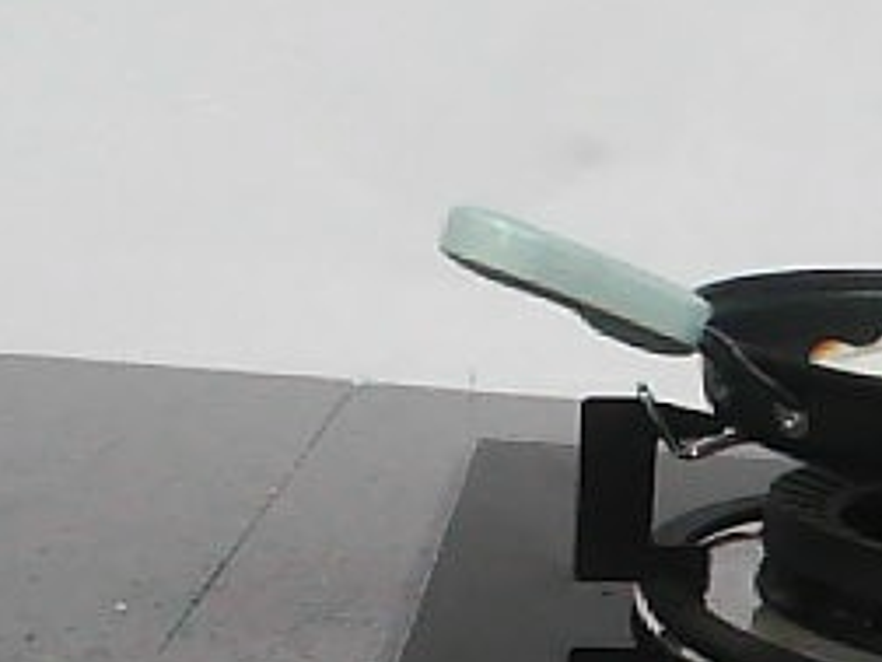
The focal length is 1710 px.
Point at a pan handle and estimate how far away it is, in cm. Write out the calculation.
Location: (558, 260)
Edges: (442, 227), (701, 334)
Apparent span = √((701 - 442)² + (334 - 227)²) = 280 px
Actual span ≈ 6.2 cm
Depth = focal length × actual span / apparent span = 1710 × 6.2 / 280 = 37.9 cm
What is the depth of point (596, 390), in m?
0.72
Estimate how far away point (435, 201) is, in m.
0.70
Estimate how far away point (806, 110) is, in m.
0.69
